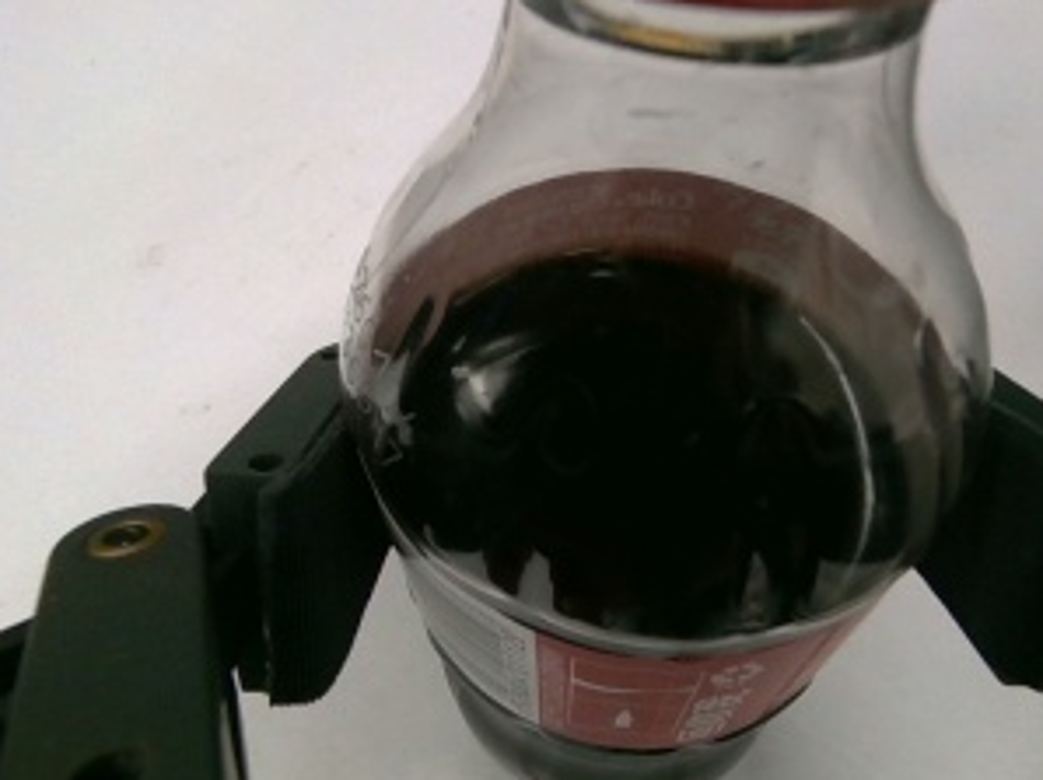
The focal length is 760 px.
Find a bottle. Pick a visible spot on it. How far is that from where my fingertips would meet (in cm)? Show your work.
Where the fingertips would meet: pixel (653, 421), depth ≈ 11.2 cm
Bottle: pixel (670, 369), depth ≈ 6.8 cm
Ahead = object depth - fingertip depth = 6.8 - 11.2 = -4.4 cm
Right of the fingertips ≈ -0.3 cm
Down from the fingertips ≈ -0.7 cm
Distance = sqrt(ahead^2 + right^2 + down^2) = sqrt((-4.4)^2 + (-0.3)^2 + (-0.7)^2) = 4.5 cm
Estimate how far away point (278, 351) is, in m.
0.218
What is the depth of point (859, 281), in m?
0.070
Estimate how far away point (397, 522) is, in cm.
7.9
